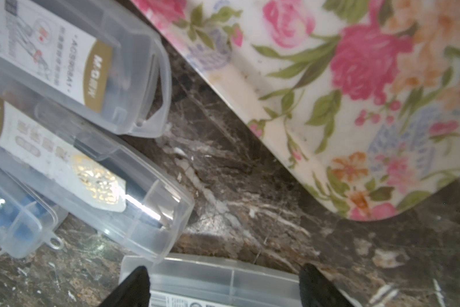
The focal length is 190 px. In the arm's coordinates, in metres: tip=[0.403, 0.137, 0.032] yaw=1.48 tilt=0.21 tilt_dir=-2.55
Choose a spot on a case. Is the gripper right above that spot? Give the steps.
Case: pixel (139, 202)
Going straight down, the gripper lands at: (229, 246)
Offset right in the image ≈ -0.041 m
Offset up in the image ≈ 0.033 m
Image right, in the arm's axes = (cos(yaw), sin(yaw)) = (cos(1.48), sin(1.48)) = (0.091, 0.996)
Image up, in the arm's axes = (-sin(yaw), cos(yaw)) = (-0.996, 0.091)
Move = offset right × image right + offset up × image up = -0.041 × (0.091, 0.996) + 0.033 × (-0.996, 0.091) = (-0.037, -0.038) m
New position = tip + move = (0.403, 0.137) + (-0.037, -0.038) = (0.366, 0.099) m
Length of the move = √((-0.037)² + (-0.038)²) = 0.053 m
Lined up (within 0.02 m)? 0.053 ≥ 0.02, so no
